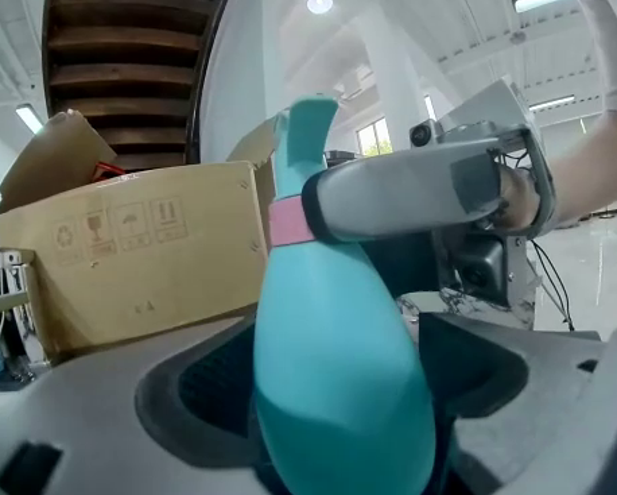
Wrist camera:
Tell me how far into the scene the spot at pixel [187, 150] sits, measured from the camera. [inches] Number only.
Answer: 66.5
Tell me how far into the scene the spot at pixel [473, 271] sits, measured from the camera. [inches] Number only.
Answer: 4.1
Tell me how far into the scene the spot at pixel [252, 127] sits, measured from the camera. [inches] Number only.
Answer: 30.0
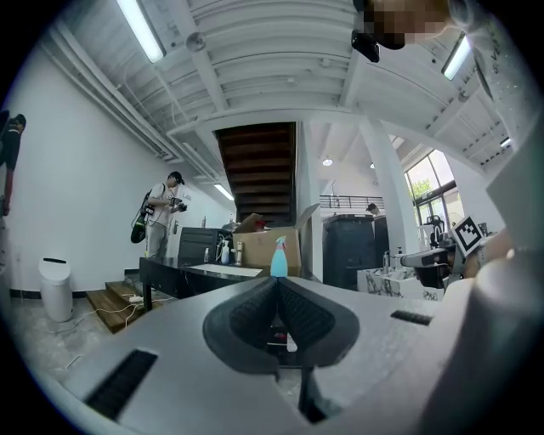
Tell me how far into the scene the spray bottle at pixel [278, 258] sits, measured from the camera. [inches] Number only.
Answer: 23.1
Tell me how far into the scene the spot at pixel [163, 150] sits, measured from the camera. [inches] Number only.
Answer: 70.0
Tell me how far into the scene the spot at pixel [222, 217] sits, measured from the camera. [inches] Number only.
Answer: 177.0
